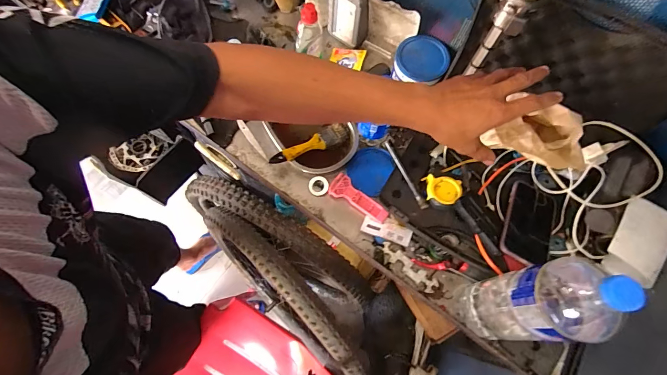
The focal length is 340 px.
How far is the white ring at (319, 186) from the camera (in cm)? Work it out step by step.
Edges: (307, 185), (329, 185)
Actual size across the view: about 4.1 cm
Size in pixels = 329 - 307 = 22 px
Depth = focal length * actual size / size in pixels = 340 * 4.1 / 22 = 63.4 cm
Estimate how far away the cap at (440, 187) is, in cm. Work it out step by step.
Edges: (425, 190), (462, 190)
Actual size across the view: about 6.4 cm
Size in pixels = 462 - 425 = 37 px
Depth = focal length * actual size / size in pixels = 340 * 6.4 / 37 = 58.8 cm
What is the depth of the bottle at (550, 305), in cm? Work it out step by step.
Edges: (454, 296), (646, 303)
Actual size across the view: about 25.2 cm
Size in pixels = sqrt((646 - 454)^2 + (303 - 296)^2) = 192 px
Depth = focal length * actual size / size in pixels = 340 * 25.2 / 192 = 44.6 cm
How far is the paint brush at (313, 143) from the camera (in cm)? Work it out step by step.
Edges: (269, 163), (348, 128)
Actual size across the view: about 17.0 cm
Size in pixels = sqrt((348 - 269)^2 + (163 - 128)^2) = 86 px
Depth = focal length * actual size / size in pixels = 340 * 17.0 / 86 = 67.2 cm
